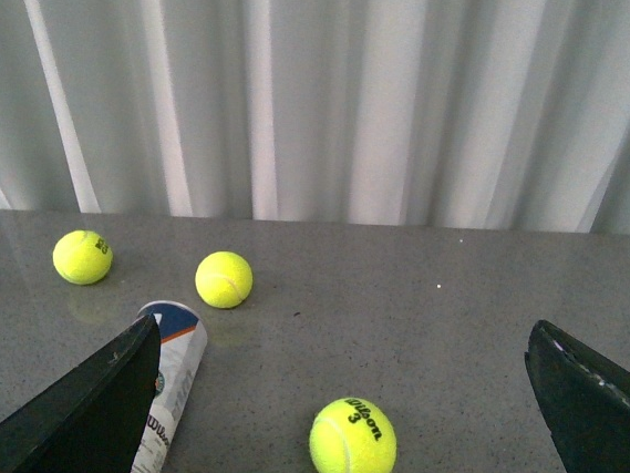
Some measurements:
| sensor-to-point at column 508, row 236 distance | 711 mm. |
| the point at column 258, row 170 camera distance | 698 mm. |
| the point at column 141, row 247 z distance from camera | 646 mm. |
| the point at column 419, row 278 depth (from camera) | 604 mm. |
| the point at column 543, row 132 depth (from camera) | 672 mm. |
